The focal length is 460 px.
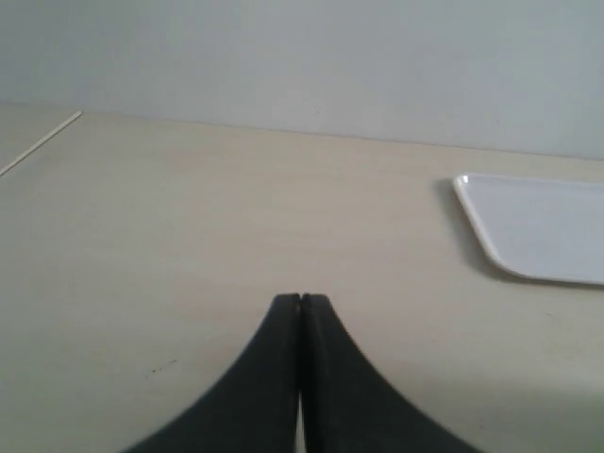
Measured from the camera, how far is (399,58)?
0.64 meters

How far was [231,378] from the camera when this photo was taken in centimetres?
7.6

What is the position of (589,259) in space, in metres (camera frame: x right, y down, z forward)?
(0.292, 0.054, 0.474)

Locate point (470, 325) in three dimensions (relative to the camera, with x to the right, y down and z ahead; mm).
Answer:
(143, 100, 392)

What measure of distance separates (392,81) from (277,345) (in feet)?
2.03

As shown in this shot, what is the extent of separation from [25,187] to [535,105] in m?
0.67

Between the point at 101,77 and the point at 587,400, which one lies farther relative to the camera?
the point at 101,77

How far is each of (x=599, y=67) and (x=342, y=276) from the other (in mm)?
476

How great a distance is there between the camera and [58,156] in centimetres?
60.6

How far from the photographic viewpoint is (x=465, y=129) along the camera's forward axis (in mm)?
690

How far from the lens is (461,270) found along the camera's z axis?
0.45m

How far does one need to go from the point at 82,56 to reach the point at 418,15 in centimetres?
47.1

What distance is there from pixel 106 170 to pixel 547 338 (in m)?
0.51

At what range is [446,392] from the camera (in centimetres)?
33.6

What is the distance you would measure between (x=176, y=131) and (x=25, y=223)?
264mm

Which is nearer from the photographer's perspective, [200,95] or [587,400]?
[587,400]

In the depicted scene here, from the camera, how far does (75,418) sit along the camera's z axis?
0.30 m

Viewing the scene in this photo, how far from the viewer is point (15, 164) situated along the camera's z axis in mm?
584

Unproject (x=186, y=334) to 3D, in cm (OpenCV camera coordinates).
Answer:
(-9.0, 10.1, 36.7)

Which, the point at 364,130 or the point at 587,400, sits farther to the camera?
the point at 364,130

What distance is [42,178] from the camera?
0.56 metres
